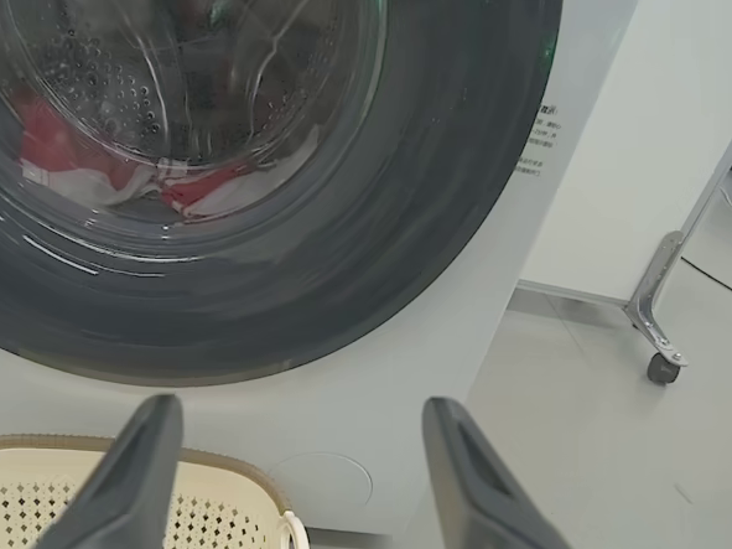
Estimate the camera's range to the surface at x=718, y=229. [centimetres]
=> 245.2 centimetres.
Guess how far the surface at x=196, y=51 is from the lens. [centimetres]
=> 45.5 centimetres.
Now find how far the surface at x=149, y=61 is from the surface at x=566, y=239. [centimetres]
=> 95.9 centimetres.
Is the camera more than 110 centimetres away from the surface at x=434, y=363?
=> No.
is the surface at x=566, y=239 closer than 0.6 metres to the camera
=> No.
